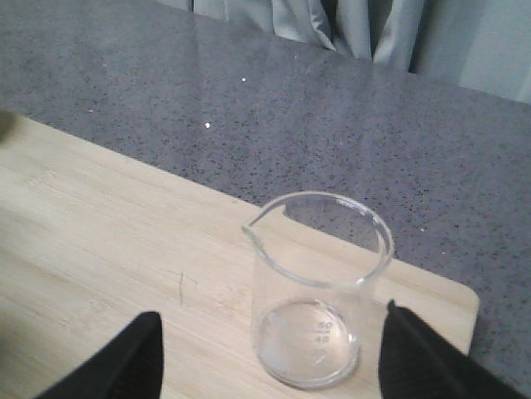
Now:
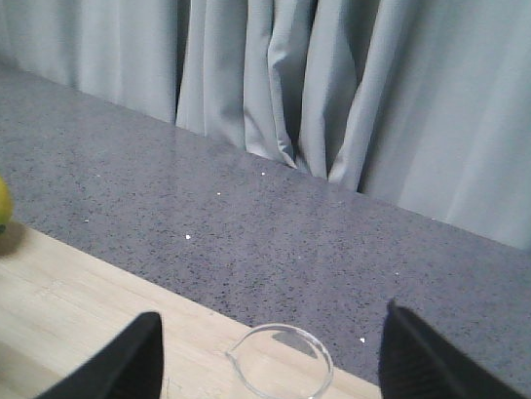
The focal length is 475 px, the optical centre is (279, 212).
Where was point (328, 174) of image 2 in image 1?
[373, 54]
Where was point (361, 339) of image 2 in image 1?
[421, 230]
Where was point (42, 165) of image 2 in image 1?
[42, 56]
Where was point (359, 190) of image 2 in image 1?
[411, 70]
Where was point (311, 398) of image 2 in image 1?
[362, 280]
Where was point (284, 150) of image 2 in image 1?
[320, 28]
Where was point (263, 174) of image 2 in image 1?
[295, 57]
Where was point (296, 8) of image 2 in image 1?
out of view
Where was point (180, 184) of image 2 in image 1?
[199, 72]
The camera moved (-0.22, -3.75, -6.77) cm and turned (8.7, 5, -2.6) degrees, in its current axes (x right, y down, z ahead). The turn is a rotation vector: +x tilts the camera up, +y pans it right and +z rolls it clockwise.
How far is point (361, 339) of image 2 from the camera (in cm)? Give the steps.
In image 1: (421, 230)
Lens distortion: small
With the camera's turn undone = (421, 230) rotated by (-8.7, -5, 2.6) degrees = (376, 308)
Shift in y = 308 - 339 = -31 px
Pixels from centre = 308 - 212 = 96 px
Depth = (focal length * move down - pixels from centre * move ahead) / shift = (475 * (-3.75) - 96 * (-6.77)) / (-31) = (-1781.25 - (-649.92)) / (-31) = -1131.33 / (-31) = 36.5 cm
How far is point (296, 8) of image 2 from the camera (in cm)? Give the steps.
In image 1: out of view, so can't triangulate
Depth: about 53.3 cm
